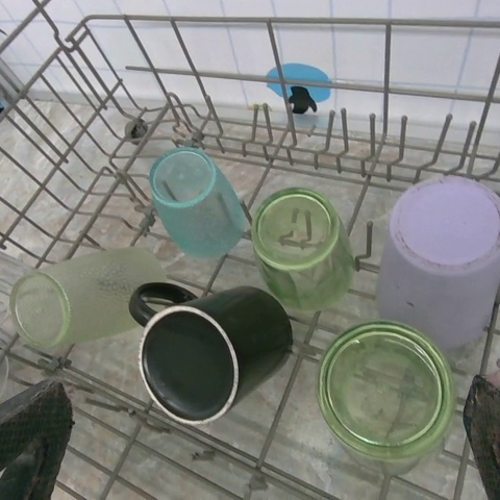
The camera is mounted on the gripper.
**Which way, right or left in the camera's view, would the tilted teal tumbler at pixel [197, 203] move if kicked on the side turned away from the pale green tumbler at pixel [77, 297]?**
left

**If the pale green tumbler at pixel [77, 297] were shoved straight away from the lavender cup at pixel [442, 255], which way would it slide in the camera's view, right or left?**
left

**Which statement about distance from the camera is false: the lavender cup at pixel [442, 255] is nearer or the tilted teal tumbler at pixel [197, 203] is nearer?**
the tilted teal tumbler is nearer

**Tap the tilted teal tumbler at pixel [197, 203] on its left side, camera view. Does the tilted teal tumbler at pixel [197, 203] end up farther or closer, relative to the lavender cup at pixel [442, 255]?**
closer

